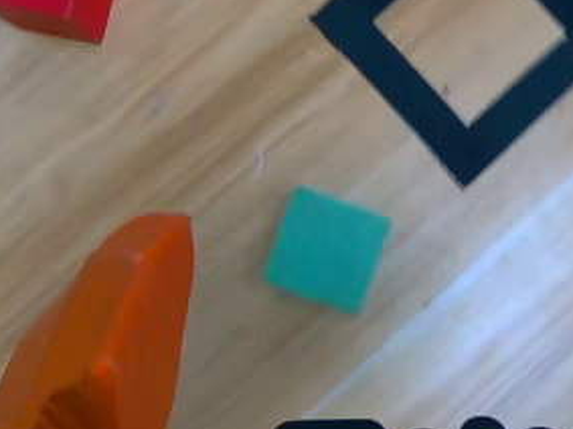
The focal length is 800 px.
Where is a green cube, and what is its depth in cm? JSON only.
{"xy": [331, 239], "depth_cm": 30.7}
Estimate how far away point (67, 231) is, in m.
0.35
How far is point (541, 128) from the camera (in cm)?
35.4
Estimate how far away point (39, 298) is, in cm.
34.4
